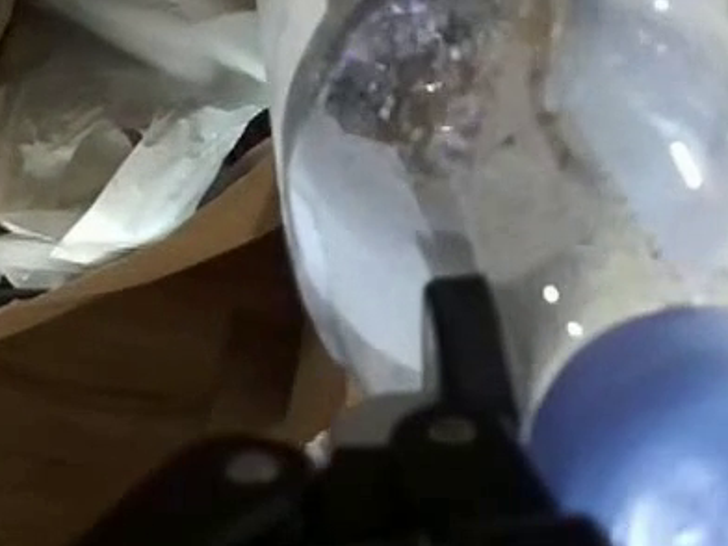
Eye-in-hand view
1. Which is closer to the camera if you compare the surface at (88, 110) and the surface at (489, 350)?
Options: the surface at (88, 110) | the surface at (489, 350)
the surface at (489, 350)
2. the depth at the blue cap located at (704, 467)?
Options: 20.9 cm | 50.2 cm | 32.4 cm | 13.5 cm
13.5 cm
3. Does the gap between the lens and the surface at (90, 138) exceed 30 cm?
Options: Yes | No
Yes
